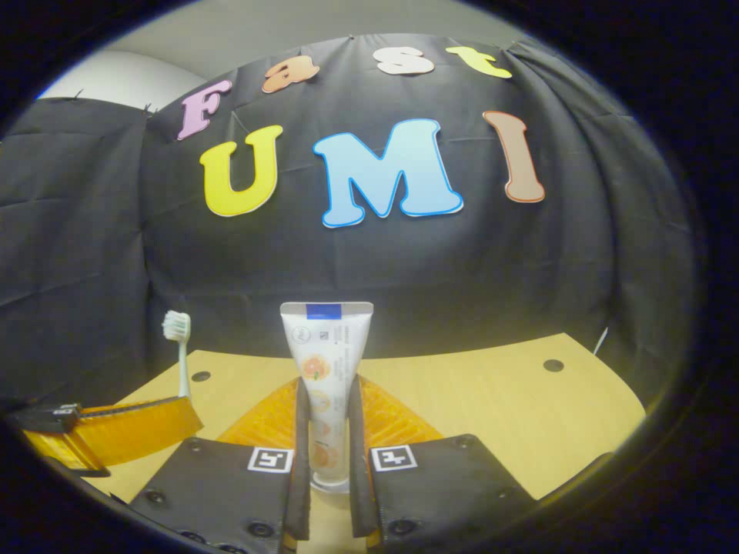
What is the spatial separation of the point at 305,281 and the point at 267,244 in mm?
169

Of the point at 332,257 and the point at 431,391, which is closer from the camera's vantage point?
the point at 431,391

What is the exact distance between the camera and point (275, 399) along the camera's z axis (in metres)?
0.105

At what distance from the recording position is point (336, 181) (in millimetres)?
617

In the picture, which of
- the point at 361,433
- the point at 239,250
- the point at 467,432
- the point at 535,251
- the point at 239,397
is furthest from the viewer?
the point at 239,250

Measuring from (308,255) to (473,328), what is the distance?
48.9 centimetres

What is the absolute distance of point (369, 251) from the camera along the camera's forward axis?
0.617 metres

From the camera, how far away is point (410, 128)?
0.566m

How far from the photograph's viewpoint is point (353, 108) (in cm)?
59.2

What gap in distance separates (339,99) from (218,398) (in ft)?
3.257

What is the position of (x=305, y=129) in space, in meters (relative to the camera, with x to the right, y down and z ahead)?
(-0.175, -0.522, 0.621)

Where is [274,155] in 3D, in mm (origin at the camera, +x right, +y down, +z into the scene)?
(-274, -429, 637)

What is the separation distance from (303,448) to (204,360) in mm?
666

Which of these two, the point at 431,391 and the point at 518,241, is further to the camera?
the point at 518,241

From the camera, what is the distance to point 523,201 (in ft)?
1.741

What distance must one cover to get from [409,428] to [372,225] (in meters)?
0.569

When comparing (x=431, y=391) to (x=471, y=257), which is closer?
(x=431, y=391)

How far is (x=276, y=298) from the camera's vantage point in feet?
2.180

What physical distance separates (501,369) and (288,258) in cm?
61.6

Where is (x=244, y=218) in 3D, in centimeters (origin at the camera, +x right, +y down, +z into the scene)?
(-37.0, -20.4, 66.0)

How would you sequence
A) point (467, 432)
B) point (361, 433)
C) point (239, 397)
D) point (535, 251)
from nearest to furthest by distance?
point (361, 433)
point (467, 432)
point (239, 397)
point (535, 251)

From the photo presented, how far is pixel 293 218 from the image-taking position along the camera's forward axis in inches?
25.21

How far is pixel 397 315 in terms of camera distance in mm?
619
